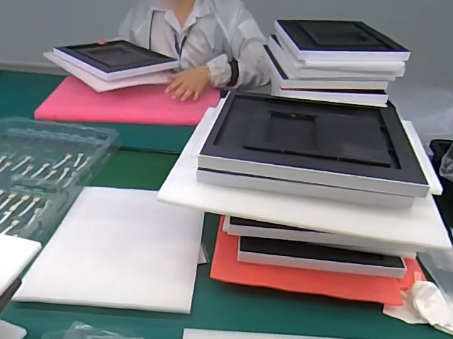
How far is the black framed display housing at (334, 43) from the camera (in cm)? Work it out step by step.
Edges: (286, 46), (406, 48)
True span ≈ 29.6 cm
Span in pixels = √((406 − 286)² + (48 − 46)²) = 120 px
Focal length ≈ 400 px
Distance = focal length × true span ÷ span in pixels = 400 × 29.6 ÷ 120 = 98.7 cm
